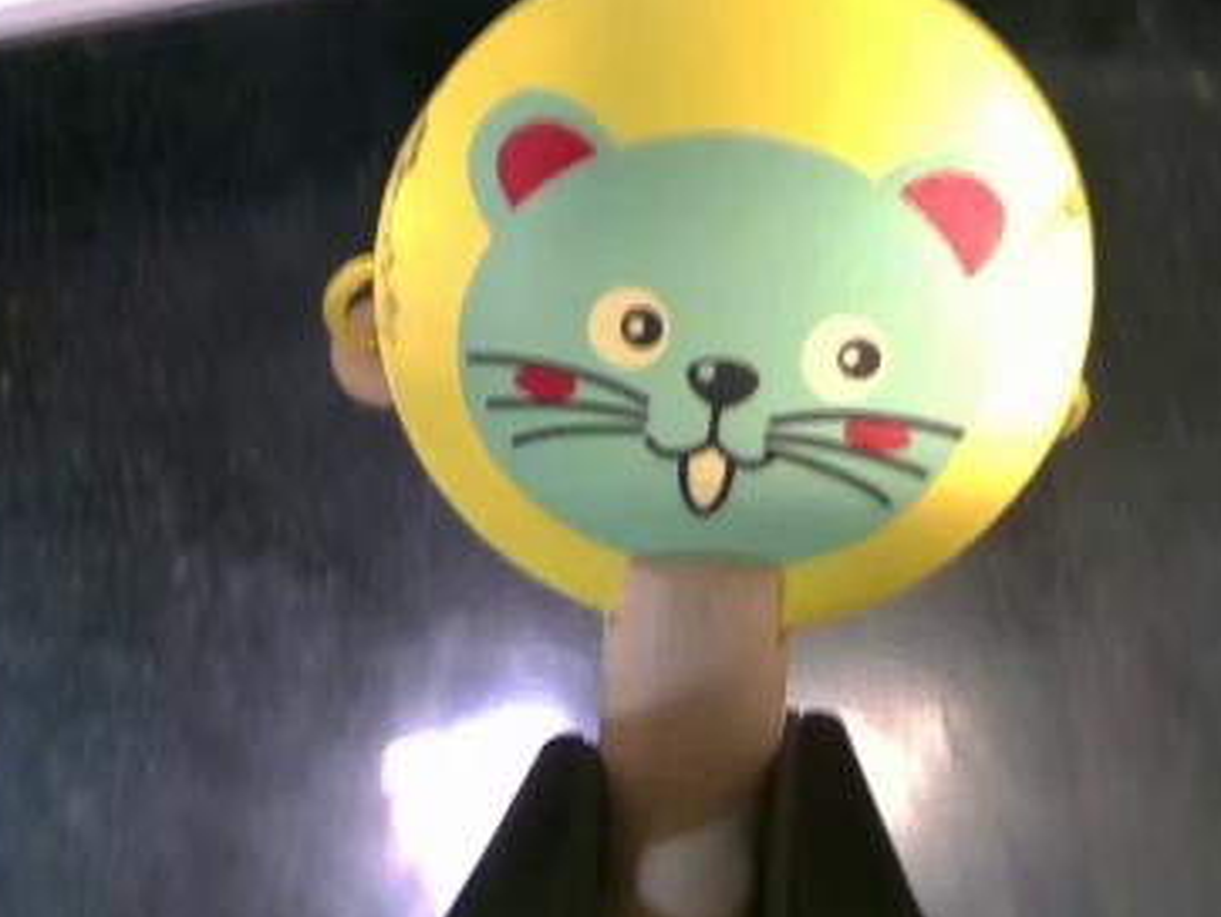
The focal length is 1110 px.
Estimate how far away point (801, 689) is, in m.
0.240
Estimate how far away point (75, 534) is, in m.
0.242
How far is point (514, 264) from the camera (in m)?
0.082
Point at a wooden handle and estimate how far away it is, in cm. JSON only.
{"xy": [689, 740], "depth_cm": 8.5}
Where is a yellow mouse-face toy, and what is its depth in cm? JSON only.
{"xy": [720, 284], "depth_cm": 8.0}
